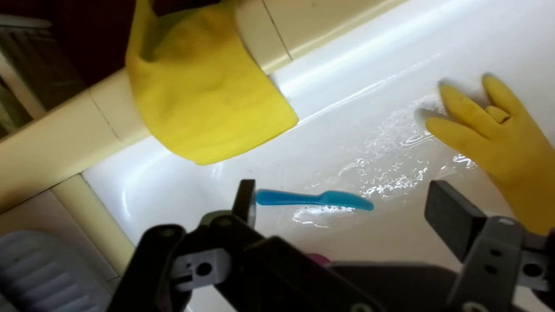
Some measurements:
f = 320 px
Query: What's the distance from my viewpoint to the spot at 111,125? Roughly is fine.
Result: 26 centimetres.
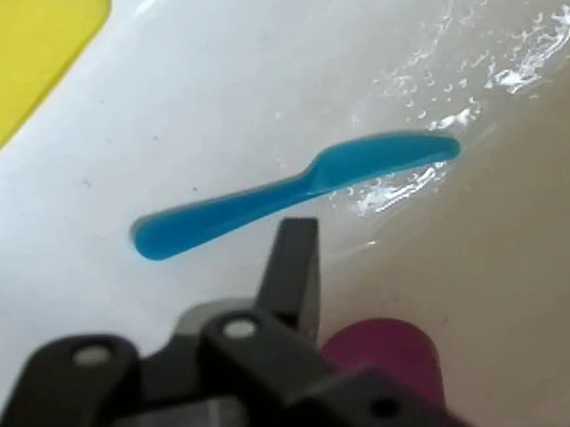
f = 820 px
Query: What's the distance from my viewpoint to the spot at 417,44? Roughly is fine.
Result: 40 centimetres.
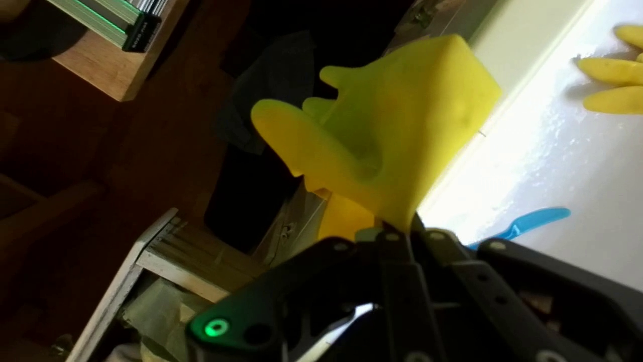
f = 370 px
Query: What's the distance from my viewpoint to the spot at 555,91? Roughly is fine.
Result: 44 centimetres.
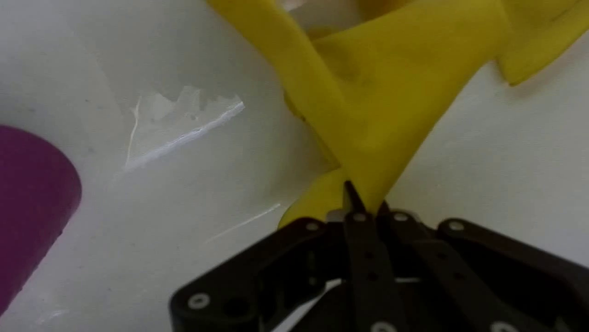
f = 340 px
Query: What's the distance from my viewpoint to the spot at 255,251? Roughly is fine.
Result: 11 centimetres.
